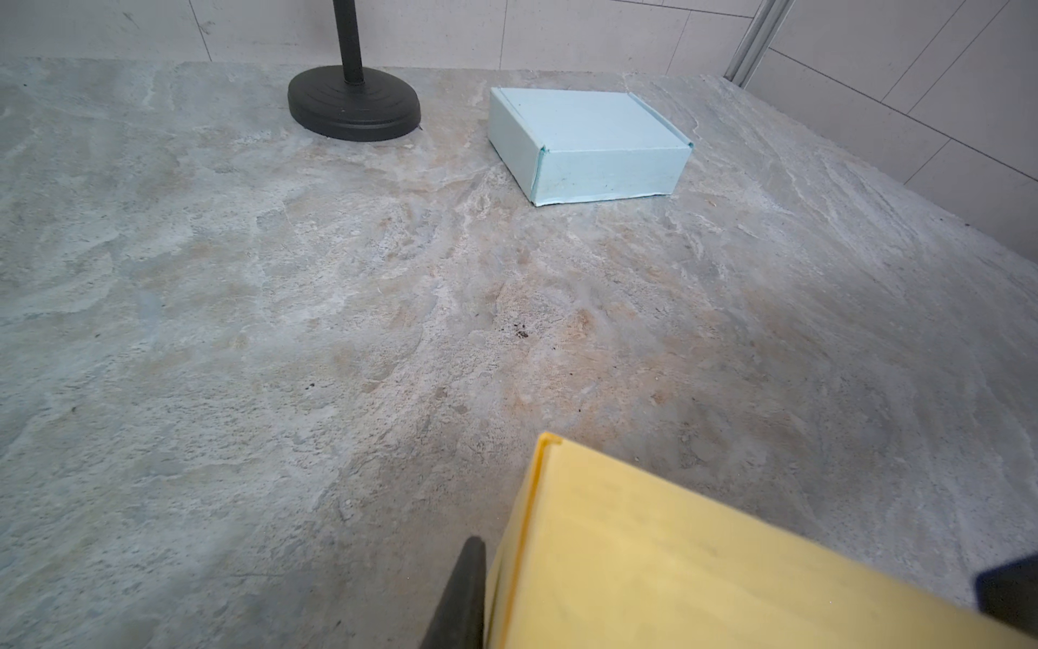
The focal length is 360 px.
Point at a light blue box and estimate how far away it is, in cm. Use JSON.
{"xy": [581, 147], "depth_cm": 28.2}
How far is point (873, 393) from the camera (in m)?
0.24
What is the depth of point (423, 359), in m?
0.20
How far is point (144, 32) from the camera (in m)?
0.35
